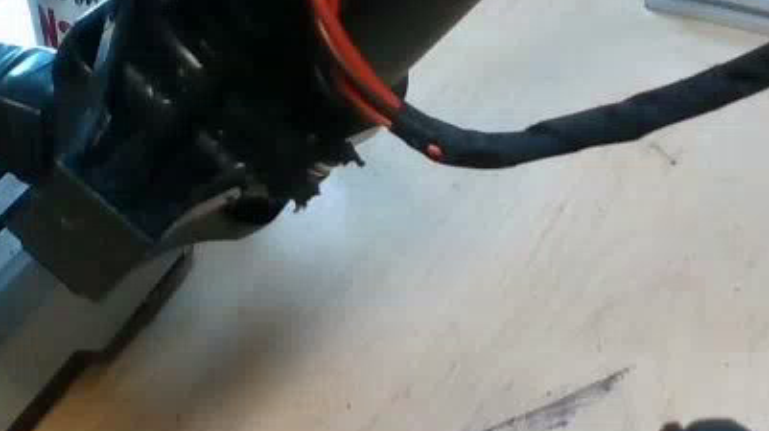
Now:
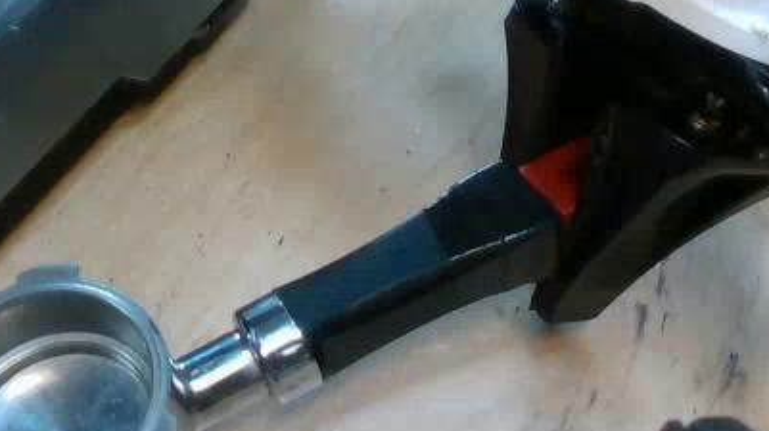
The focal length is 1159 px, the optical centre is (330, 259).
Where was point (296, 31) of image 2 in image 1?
[239, 289]
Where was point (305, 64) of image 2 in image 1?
[249, 321]
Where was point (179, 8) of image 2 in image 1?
[130, 280]
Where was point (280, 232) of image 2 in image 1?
out of view
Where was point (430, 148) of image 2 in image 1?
[368, 401]
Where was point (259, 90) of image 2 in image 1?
[206, 349]
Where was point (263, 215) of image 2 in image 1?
out of view
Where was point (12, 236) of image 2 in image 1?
out of view
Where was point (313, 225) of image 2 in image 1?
out of view
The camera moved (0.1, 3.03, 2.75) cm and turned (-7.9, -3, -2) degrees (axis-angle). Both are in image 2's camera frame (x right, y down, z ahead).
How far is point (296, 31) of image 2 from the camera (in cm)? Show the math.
In image 1: (239, 289)
Lens distortion: small
Without the rotation = (239, 289) rotated by (7.9, 3, 2) degrees = (301, 127)
Parallax in y = 127 − 31 = 96 px
Pixels from centre = 127 − 259 = -132 px
Depth = (focal length × move down − pixels from centre × move ahead) ÷ parallax = (1159 × 3.03 − (-132) × 2.75) ÷ 96 = (3511.77 − (-363)) ÷ 96 = 3874.77 ÷ 96 = 40.4 cm
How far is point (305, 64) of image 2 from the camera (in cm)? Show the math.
In image 1: (249, 321)
Lens distortion: small
Without the rotation = (249, 321) rotated by (7.9, 3, 2) degrees = (310, 159)
Parallax in y = 159 − 64 = 95 px
Pixels from centre = 159 − 259 = -100 px
Depth = (focal length × move down − pixels from centre × move ahead) ÷ parallax = (1159 × 3.03 − (-100) × 2.75) ÷ 95 = (3511.77 − (-275)) ÷ 95 = 3786.77 ÷ 95 = 39.9 cm
